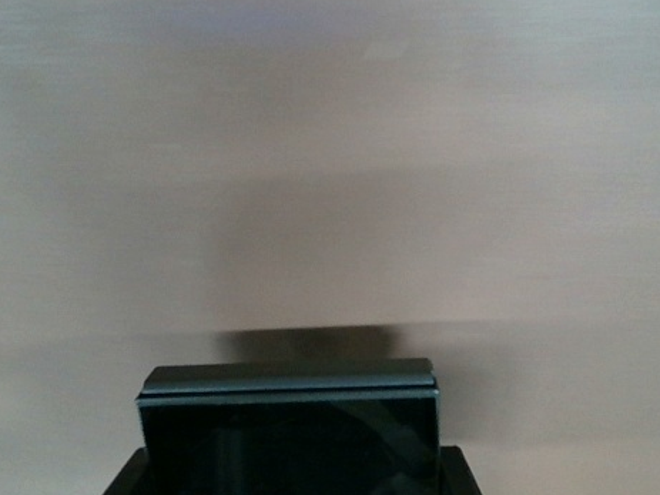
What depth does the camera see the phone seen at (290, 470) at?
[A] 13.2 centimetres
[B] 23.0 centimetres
A
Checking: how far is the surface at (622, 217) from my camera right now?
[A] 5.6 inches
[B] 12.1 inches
A
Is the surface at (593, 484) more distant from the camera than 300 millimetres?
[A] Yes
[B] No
B
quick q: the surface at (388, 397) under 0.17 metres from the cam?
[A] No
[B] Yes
B
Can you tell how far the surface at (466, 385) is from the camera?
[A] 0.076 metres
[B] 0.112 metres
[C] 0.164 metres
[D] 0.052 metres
C
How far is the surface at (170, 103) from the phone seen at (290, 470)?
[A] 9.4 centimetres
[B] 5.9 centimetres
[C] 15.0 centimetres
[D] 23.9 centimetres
A
